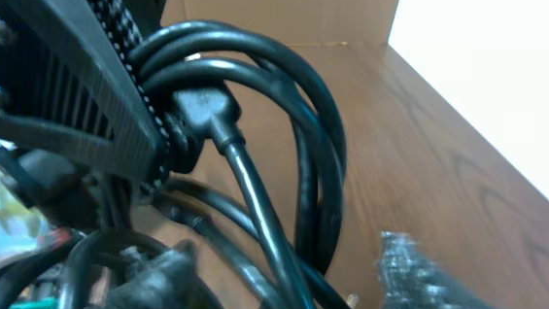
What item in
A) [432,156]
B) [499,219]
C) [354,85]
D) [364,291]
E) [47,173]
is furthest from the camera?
[354,85]

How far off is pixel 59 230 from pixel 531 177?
30.65 inches

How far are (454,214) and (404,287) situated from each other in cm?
50.0

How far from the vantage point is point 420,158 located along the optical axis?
1.980ft

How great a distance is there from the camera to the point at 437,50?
774 millimetres

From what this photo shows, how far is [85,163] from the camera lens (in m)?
0.097

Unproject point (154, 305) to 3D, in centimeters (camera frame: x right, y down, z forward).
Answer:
(-2.8, 3.5, 7.3)

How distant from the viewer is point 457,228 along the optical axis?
0.486 metres

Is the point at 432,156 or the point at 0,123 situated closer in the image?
the point at 0,123

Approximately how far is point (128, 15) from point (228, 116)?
0.178 ft

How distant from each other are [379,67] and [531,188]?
0.475 metres

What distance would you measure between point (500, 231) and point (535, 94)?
256 mm

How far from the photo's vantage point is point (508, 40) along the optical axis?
582 mm

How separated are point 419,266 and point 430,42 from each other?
0.872 m

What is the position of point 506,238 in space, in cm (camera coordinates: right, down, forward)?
(36.1, 13.0, 47.3)

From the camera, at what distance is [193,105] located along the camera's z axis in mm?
94

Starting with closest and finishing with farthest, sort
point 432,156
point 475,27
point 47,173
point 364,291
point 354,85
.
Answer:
point 47,173 → point 364,291 → point 432,156 → point 475,27 → point 354,85

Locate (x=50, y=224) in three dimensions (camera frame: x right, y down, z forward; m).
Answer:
(-0.301, 0.095, 0.426)

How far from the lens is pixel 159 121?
0.310ft

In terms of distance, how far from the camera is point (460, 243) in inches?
18.38

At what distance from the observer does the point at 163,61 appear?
0.096m

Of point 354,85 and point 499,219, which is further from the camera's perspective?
point 354,85

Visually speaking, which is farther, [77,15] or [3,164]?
[3,164]
